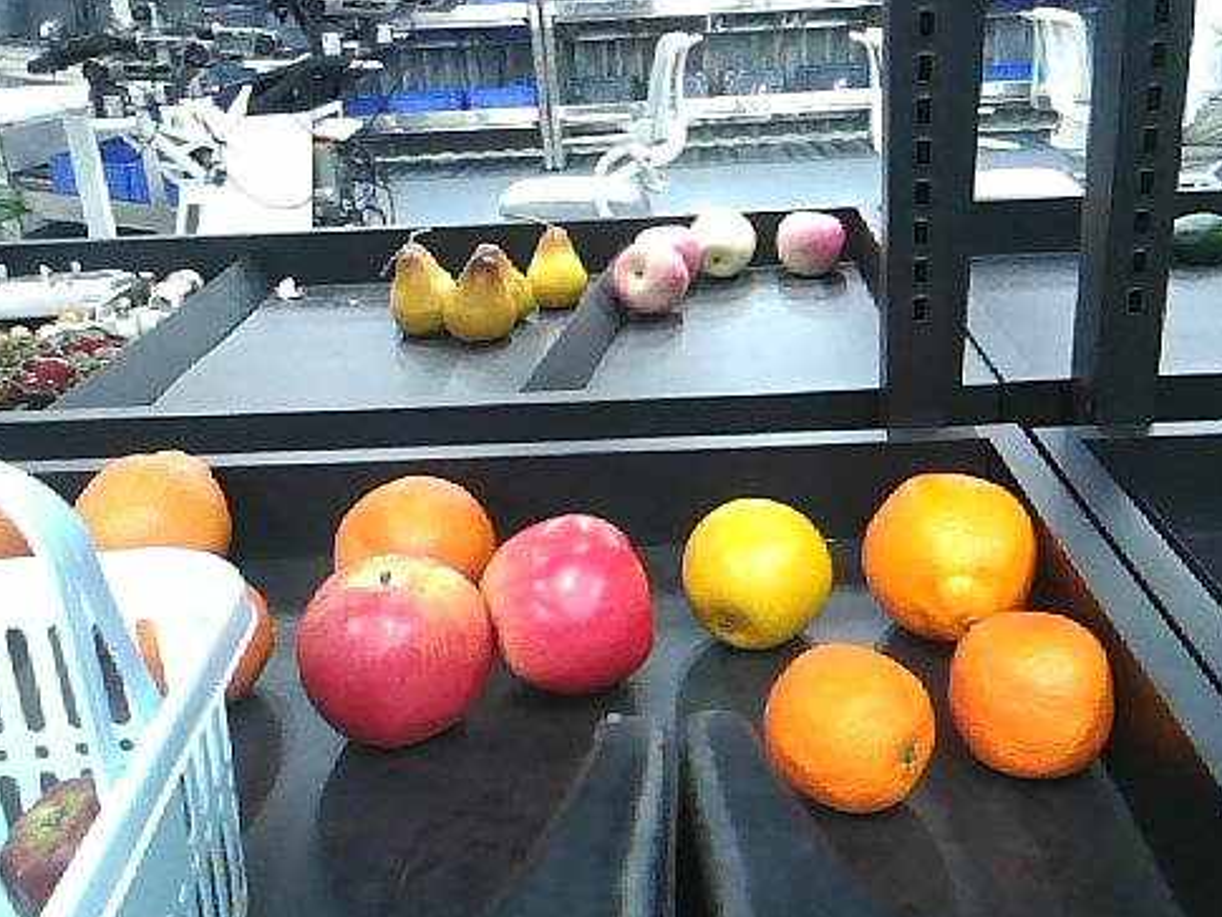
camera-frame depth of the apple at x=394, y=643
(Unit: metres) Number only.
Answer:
0.595
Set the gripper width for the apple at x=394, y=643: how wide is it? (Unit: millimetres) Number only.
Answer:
91
